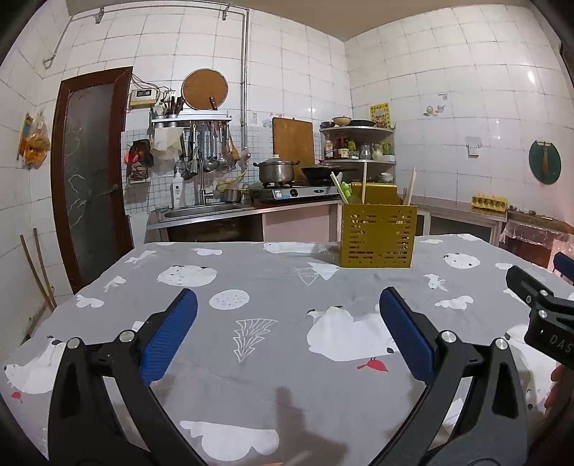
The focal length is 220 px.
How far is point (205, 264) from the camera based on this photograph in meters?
0.446

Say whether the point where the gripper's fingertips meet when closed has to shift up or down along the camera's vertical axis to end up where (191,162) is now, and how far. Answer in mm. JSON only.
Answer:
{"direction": "up", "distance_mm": 488}

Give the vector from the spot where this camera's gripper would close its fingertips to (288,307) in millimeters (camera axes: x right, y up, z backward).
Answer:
(2, -77, -172)

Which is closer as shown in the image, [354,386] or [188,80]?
[354,386]

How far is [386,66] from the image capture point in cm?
169.2

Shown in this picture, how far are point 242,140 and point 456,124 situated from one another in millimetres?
1826

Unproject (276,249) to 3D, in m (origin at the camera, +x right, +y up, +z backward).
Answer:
(-0.024, -0.049, -0.519)

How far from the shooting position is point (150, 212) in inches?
53.24

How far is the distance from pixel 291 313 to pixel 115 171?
156.5cm

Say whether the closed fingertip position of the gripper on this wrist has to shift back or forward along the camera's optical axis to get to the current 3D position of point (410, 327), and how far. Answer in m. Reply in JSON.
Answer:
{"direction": "back", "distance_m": 0.057}

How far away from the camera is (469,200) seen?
1.380 metres

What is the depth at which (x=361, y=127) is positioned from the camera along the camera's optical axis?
5.949 ft

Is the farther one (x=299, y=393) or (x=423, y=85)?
(x=423, y=85)

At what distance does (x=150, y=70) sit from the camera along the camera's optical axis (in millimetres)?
1088

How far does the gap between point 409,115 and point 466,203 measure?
97.9 centimetres

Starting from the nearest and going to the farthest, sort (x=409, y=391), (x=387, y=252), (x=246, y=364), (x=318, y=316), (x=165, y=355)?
1. (x=165, y=355)
2. (x=409, y=391)
3. (x=246, y=364)
4. (x=318, y=316)
5. (x=387, y=252)

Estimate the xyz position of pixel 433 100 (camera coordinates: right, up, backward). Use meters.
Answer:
(1.321, 1.153, -1.426)

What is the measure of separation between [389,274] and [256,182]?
4.930ft

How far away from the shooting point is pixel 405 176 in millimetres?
1883

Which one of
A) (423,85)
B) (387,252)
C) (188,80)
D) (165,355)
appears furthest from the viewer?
(423,85)

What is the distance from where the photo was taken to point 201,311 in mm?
283

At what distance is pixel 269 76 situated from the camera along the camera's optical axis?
1.632 meters

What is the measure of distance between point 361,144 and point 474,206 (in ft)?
4.213

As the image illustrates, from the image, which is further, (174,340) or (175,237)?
(175,237)

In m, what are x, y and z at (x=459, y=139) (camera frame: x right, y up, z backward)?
(1.450, 0.754, -1.337)

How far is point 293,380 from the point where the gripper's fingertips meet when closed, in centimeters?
11.7

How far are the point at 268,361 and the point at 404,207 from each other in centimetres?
35.2
